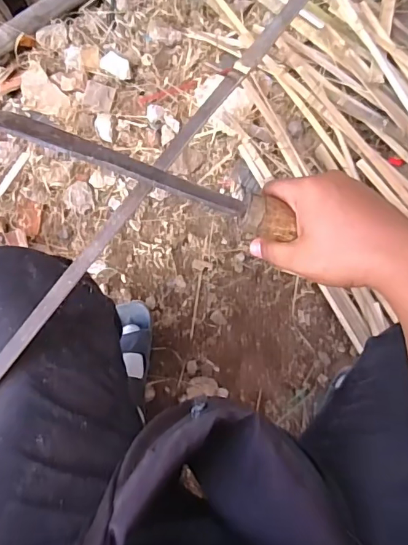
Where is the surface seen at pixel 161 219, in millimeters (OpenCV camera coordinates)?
(-75, -96, 828)

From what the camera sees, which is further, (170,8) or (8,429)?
(170,8)

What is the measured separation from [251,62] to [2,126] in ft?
0.674

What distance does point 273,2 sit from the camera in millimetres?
845

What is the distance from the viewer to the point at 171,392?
762mm

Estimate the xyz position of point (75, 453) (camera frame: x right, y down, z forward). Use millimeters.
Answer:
(-100, 139, 379)

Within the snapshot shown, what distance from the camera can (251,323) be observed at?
792 mm

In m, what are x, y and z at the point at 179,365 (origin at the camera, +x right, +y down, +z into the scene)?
(-0.040, 0.147, 0.772)

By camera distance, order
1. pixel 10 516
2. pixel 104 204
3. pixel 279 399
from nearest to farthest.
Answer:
1. pixel 10 516
2. pixel 279 399
3. pixel 104 204

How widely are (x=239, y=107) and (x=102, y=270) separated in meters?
0.385

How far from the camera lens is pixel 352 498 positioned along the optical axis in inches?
14.44

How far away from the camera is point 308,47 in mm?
832

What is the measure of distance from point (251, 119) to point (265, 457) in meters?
0.653

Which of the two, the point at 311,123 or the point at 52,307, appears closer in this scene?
the point at 52,307

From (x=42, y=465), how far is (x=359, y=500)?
0.779 feet

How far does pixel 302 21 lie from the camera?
2.705ft

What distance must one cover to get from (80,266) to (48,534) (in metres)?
0.195

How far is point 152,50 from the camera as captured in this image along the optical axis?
850 mm

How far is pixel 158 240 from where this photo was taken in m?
0.817

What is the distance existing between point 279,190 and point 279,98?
1.808 feet

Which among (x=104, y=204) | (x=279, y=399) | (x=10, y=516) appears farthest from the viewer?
(x=104, y=204)

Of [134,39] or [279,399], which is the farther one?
[134,39]

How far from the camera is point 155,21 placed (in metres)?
0.852
